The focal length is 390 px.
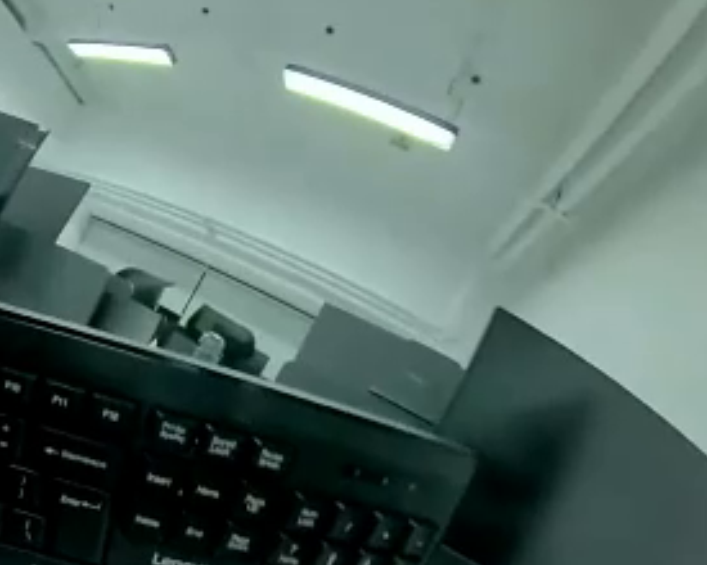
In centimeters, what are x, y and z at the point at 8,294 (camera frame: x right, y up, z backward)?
(-74.4, 3.0, -66.1)

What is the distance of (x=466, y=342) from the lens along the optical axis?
339.3 cm

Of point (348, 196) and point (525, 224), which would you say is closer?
point (525, 224)

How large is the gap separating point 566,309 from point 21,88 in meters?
4.727

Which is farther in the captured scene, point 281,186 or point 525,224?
point 281,186

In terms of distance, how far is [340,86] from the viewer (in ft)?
9.184

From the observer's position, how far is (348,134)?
3679 millimetres

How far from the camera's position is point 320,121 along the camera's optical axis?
3686 mm

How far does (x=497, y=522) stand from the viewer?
1.643ft

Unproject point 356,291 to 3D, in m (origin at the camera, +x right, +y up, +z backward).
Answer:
(0.024, -0.075, -3.510)

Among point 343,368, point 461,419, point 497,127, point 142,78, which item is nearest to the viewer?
point 461,419

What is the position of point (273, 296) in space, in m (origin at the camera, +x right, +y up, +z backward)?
(-0.777, -0.122, -3.897)

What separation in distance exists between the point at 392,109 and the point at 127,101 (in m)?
2.749

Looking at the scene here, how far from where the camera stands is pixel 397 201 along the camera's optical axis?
11.924ft

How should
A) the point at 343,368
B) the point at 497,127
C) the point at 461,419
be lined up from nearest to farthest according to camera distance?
the point at 461,419 → the point at 343,368 → the point at 497,127

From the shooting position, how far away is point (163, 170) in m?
3.735

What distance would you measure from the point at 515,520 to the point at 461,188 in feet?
10.852

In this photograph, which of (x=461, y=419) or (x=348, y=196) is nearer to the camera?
(x=461, y=419)

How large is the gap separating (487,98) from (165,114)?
9.406 feet

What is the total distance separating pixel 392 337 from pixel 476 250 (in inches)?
114.14

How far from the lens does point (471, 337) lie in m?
3.406

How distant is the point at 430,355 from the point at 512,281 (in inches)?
115.58

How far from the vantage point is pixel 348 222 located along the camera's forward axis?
363.7 centimetres
